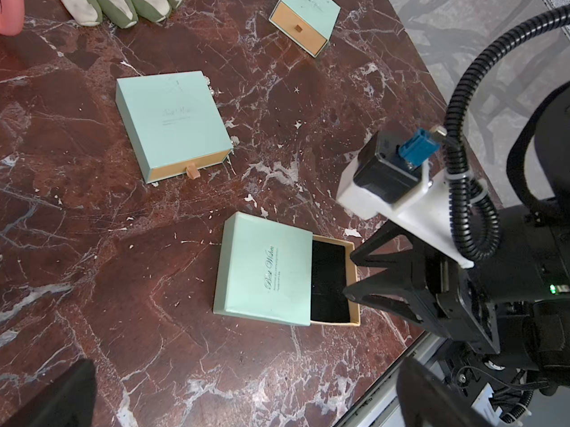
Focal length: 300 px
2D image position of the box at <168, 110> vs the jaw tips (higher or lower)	higher
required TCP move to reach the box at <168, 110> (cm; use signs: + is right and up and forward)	(-8, 3, 25)
